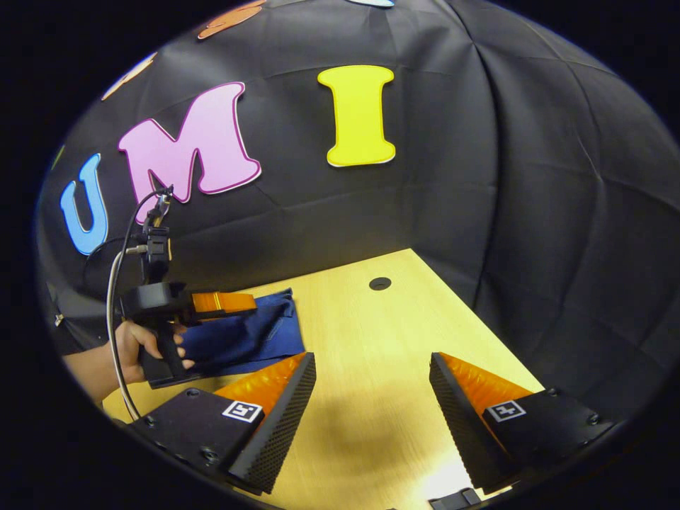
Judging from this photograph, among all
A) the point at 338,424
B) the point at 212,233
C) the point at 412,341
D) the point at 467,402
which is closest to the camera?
the point at 467,402

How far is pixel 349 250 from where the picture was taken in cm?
65.0

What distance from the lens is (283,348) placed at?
414 millimetres

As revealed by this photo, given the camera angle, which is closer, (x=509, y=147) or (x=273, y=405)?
(x=273, y=405)

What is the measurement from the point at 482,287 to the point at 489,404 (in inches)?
31.30

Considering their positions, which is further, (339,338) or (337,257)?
(337,257)

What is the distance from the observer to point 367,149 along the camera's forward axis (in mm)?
484

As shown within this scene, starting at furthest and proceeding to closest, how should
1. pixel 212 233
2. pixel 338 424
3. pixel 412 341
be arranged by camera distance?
pixel 212 233, pixel 412 341, pixel 338 424

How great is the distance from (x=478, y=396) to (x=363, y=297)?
466mm

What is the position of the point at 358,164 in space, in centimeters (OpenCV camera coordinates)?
(3.9, -24.6, 50.4)

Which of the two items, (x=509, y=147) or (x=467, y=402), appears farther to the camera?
(x=509, y=147)

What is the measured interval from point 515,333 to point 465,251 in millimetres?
385

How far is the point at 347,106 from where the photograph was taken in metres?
0.413

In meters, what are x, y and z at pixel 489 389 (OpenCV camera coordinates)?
(0.073, 0.077, 0.076)

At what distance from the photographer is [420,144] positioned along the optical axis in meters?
0.486

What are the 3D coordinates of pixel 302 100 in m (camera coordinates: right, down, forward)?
(-0.095, -0.387, 0.387)

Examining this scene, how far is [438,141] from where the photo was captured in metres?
0.479

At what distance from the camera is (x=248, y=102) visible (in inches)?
14.26

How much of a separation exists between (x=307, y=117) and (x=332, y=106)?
0.063 metres

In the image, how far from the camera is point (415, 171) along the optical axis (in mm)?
529

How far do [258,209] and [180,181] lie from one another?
0.226 m

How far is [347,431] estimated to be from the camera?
237 mm
